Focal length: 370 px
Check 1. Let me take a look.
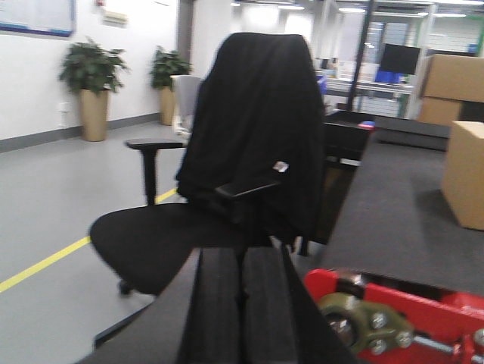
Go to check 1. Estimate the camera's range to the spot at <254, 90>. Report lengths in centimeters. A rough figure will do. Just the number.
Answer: 139
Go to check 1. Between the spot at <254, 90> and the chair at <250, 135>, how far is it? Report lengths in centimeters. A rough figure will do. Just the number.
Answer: 18
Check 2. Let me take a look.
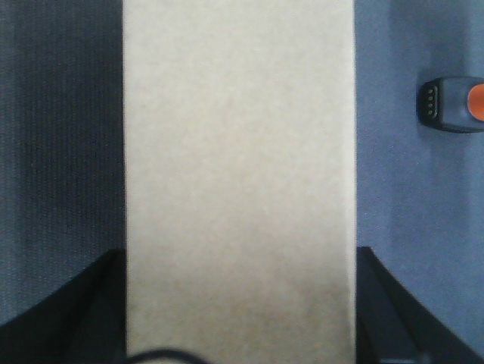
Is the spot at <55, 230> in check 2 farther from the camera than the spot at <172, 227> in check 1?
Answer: no
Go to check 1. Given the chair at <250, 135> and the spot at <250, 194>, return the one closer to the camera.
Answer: spot at <250, 194>
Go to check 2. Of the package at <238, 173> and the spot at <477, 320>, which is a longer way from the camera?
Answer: spot at <477, 320>
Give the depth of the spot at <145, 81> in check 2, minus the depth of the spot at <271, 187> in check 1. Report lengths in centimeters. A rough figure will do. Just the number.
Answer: -110
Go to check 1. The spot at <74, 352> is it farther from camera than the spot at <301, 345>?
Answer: yes
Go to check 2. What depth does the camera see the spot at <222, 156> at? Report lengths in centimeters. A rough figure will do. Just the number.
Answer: 8
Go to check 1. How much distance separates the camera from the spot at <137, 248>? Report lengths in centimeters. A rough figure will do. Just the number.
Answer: 112
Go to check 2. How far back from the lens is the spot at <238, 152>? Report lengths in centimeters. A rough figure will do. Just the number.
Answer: 8
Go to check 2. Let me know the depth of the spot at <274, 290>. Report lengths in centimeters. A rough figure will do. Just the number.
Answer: 8
